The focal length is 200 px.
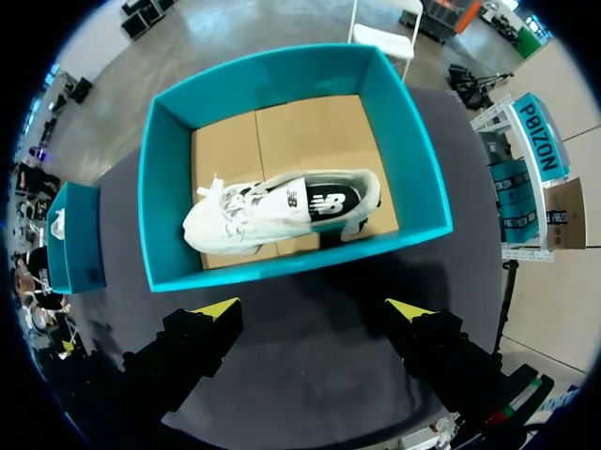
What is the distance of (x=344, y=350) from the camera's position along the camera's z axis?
31.7cm

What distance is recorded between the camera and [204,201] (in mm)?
256

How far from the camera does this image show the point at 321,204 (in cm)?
27.8

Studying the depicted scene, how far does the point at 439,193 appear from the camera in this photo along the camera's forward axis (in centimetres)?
19.3

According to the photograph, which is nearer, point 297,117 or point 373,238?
point 373,238

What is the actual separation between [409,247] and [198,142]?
0.45 metres

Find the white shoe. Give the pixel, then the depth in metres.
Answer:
(283, 211), 0.215 metres

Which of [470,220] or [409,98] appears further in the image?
[470,220]

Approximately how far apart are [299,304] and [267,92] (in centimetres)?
37.5

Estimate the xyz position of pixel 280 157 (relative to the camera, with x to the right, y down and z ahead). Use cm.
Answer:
(-5.7, -12.7, 32.2)

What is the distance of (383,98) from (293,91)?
0.16 metres

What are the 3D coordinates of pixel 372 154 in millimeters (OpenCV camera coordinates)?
(105, -137, 325)

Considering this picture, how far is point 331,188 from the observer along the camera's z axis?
0.905 feet

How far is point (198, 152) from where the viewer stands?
317mm

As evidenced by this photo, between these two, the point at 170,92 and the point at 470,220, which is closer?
the point at 170,92

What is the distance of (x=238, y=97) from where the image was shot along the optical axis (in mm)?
270

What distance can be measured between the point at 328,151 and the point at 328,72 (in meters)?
0.15

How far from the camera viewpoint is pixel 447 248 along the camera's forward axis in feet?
1.07
